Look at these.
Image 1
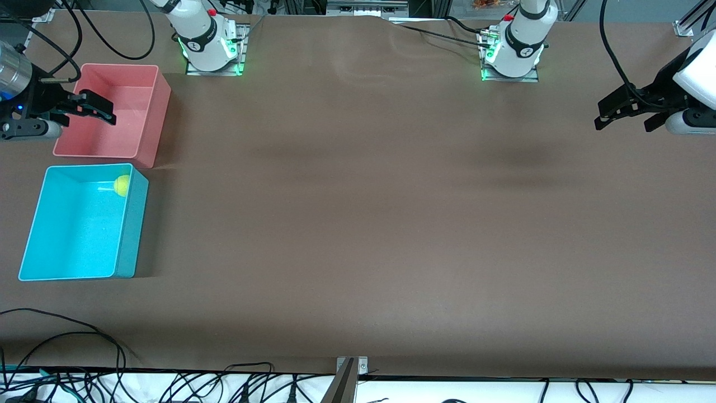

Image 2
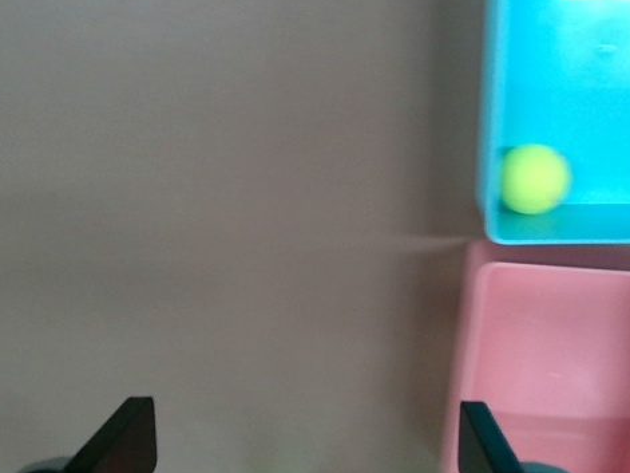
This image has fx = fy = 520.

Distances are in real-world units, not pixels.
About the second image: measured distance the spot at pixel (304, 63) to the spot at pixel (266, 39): 40mm
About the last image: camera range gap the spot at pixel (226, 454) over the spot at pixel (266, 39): 167mm
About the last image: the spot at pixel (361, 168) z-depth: 505mm
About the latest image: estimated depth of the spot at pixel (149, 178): 527mm
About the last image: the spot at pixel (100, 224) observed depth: 549mm
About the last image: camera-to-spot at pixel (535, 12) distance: 445mm
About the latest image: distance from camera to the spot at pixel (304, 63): 474mm
